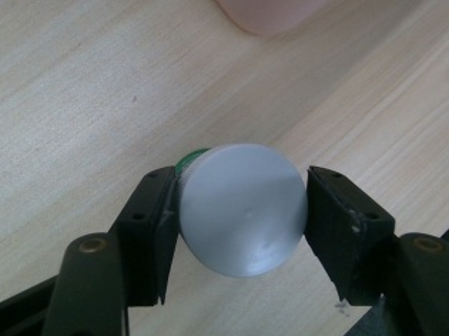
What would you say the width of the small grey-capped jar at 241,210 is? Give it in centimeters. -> 3.7 centimeters
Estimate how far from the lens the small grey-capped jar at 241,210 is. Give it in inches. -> 3.3 inches
